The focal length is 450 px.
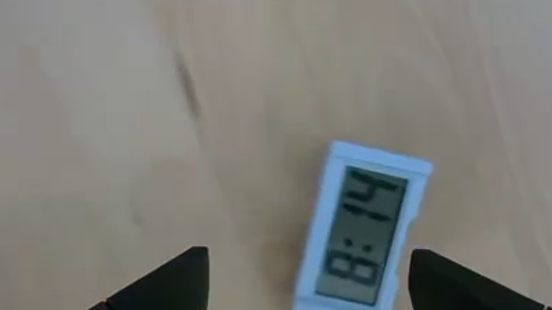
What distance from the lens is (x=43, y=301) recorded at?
179 millimetres

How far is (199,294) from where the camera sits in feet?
0.306

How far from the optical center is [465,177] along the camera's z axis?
17.9 centimetres

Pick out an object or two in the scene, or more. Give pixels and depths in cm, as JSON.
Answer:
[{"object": "grey number display", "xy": [362, 235], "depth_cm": 16.5}]

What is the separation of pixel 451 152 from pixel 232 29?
99 millimetres

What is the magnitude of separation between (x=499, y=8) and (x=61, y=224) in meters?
0.193

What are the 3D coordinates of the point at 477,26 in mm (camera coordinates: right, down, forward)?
(78, -49, 179)

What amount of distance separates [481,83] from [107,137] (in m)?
0.149

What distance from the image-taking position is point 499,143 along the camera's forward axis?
18.0cm

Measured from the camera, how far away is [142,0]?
0.178 metres

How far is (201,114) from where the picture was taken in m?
0.178

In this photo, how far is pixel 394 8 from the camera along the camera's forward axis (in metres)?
0.179

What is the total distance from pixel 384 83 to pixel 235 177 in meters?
0.069

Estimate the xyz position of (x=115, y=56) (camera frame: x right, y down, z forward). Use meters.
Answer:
(-0.063, -0.039, 0.178)

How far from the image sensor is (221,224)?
17.9cm
